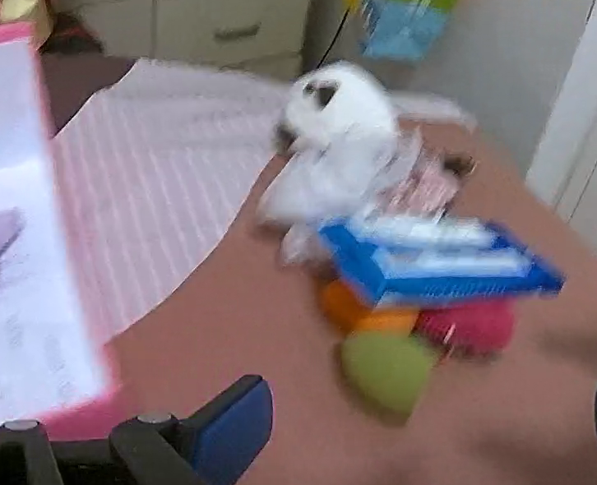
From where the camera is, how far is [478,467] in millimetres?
284

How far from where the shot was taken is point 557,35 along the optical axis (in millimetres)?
692

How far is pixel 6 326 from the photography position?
31.1cm

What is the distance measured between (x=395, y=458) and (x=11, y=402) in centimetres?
19.2

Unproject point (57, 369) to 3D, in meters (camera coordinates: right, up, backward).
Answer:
(-0.126, -0.064, -0.295)

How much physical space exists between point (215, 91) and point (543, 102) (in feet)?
1.458

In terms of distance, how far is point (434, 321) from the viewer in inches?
12.82

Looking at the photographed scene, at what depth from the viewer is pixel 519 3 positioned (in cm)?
73.5

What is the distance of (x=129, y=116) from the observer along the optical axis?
46.0cm

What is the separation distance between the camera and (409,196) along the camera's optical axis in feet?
1.228

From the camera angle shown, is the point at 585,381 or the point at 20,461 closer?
the point at 20,461

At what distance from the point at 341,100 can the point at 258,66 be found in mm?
901

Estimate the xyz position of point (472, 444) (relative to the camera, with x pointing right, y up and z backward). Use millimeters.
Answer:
(86, -105, -295)

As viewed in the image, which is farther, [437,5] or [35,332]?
[437,5]

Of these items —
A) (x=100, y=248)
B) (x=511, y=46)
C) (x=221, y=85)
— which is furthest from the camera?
(x=511, y=46)

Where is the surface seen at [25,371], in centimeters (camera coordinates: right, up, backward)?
(-14.3, -6.5, -29.1)

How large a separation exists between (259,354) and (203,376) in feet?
0.109

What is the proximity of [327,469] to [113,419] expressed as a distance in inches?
5.18

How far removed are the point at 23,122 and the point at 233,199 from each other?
15.9 cm

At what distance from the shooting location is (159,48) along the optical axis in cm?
110.3

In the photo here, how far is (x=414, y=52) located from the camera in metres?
0.863

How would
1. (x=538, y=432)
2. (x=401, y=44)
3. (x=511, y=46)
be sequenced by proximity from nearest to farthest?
(x=538, y=432) → (x=511, y=46) → (x=401, y=44)
